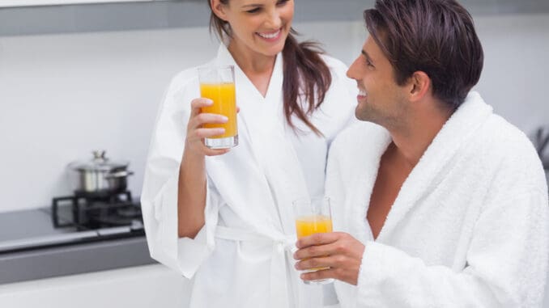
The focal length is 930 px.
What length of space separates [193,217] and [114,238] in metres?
0.70

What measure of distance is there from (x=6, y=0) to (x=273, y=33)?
1.01m

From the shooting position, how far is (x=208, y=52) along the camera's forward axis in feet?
11.0

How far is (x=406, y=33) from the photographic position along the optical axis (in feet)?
6.31

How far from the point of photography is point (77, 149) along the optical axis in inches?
129

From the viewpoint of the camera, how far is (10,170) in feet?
10.5

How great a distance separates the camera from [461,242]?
6.34 ft

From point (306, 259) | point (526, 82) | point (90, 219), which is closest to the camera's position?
point (306, 259)

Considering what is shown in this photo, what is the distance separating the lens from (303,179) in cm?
232

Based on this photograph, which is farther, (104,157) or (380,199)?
(104,157)

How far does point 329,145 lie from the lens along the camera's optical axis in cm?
239

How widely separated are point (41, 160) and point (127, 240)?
60 centimetres

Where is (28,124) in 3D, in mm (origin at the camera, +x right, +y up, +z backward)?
(-846, 100, -3203)

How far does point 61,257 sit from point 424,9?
1.37 m

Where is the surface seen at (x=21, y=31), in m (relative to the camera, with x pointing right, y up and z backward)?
(-0.80, 0.39, -2.95)

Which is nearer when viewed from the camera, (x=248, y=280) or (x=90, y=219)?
(x=248, y=280)

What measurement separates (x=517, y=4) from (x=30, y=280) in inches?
84.4

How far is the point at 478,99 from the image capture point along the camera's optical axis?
6.63 ft

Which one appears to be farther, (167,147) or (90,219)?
(90,219)

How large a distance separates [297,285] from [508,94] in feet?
6.17

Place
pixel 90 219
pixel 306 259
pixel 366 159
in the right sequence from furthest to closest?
pixel 90 219 → pixel 366 159 → pixel 306 259

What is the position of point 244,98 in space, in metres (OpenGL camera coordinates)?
(-0.07, 0.14, -2.36)

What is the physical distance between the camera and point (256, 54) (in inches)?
93.5
